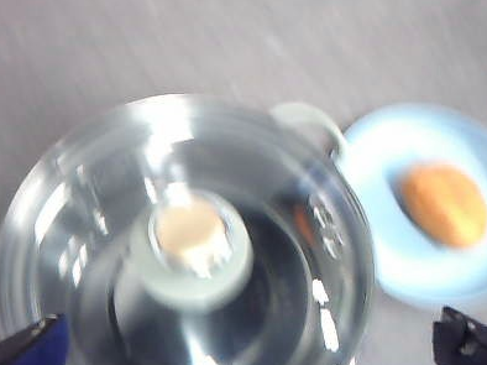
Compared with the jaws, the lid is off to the left.
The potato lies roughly 404 millimetres from the fingertips.
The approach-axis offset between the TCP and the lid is 170 millimetres.
